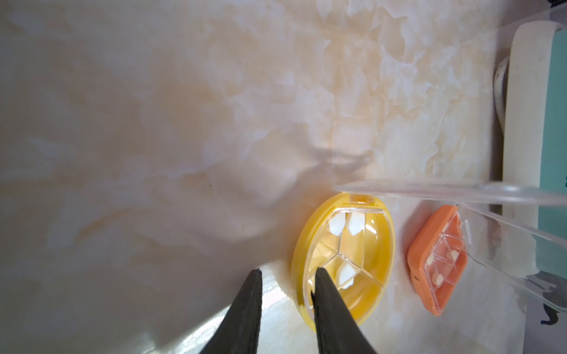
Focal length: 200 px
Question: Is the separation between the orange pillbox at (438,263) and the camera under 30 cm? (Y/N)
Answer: Y

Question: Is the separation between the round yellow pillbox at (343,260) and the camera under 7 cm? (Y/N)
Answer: N

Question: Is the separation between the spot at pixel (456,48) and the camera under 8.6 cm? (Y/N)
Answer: N

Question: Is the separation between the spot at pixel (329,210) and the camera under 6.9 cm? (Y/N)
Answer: N

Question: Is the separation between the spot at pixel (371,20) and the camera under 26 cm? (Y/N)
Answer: Y

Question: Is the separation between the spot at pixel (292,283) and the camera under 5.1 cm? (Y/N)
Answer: N

